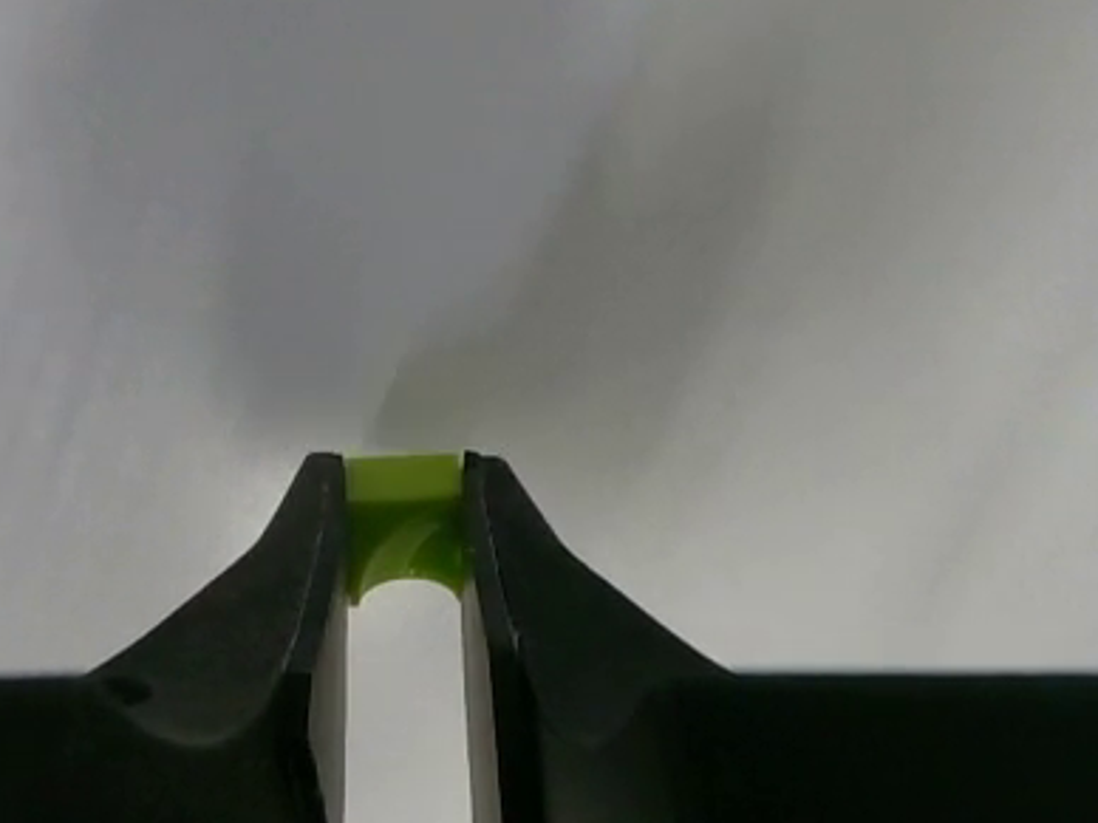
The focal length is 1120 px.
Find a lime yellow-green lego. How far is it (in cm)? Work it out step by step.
Position in the image: (403, 499)
Endpoints: (405, 455), (409, 574)
Span in pixels = √((409 − 405)² + (574 − 455)²) = 119 px
True span ≈ 1.5 cm
Depth = focal length × true span ÷ span in pixels = 1120 × 1.5 ÷ 119 = 14.1 cm
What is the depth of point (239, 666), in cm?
8.0
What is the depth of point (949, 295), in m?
0.17
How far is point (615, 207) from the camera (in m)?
0.16
